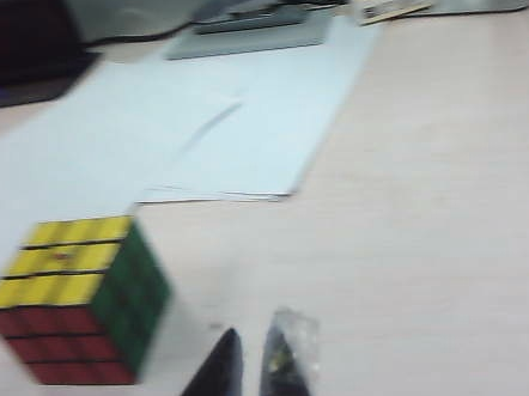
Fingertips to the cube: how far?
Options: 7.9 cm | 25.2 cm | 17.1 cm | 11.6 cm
17.1 cm
